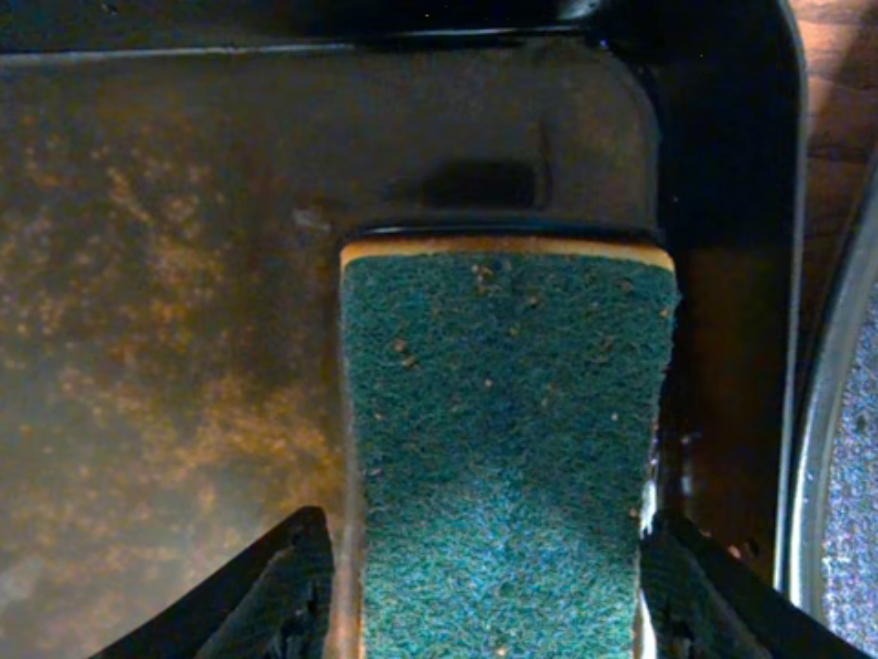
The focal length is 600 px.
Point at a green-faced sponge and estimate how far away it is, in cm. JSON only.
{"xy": [502, 440], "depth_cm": 9.0}
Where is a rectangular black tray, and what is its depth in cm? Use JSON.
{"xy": [116, 275], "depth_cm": 11.2}
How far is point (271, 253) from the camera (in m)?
0.113
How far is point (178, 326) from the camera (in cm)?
11.5
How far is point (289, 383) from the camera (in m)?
0.118
